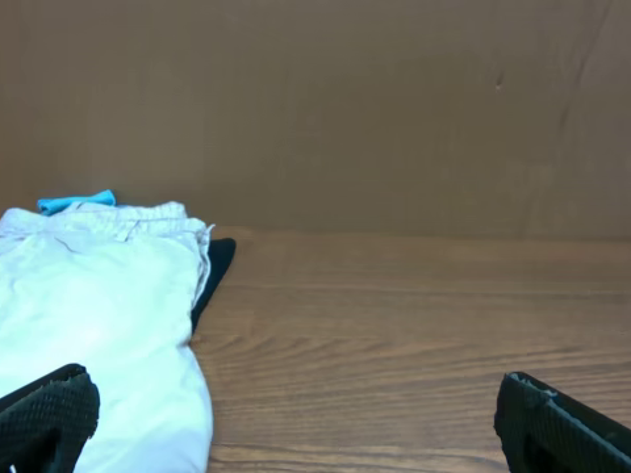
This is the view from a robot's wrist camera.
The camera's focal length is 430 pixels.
Seen from the camera, point (91,330) lies at a depth of 344 millimetres.
The plain brown backboard at (375,105) lies at roughly 551 millimetres from the camera.
The camera is separated from point (105,432) by 269 millimetres.
Of point (83,315) and point (59,217), the camera is farther from point (59,217).
As the crow flies, point (91,330) to the plain brown backboard at (375,105) is 414 millimetres.
Looking at point (187,351) and point (625,204), the one further back is point (625,204).
